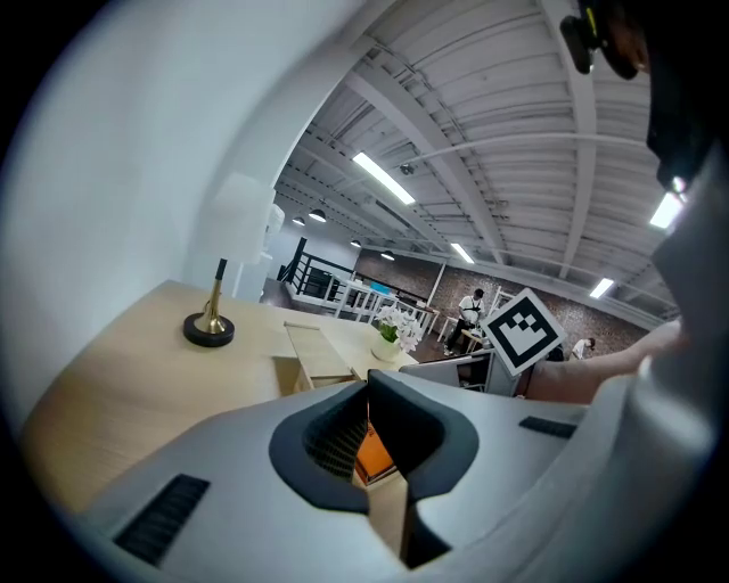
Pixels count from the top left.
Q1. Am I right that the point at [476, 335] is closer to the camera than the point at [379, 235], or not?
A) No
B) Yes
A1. B

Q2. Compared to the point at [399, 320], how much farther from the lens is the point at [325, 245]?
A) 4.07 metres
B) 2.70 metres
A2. A

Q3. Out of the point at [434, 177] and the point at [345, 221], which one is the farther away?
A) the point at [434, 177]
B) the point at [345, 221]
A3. B

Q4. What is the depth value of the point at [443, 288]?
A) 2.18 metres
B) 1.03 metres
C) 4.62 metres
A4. C

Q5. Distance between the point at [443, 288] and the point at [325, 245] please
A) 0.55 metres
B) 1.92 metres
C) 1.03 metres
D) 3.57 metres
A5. D

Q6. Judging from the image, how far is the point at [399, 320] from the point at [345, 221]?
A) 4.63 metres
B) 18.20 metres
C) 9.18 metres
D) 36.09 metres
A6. A

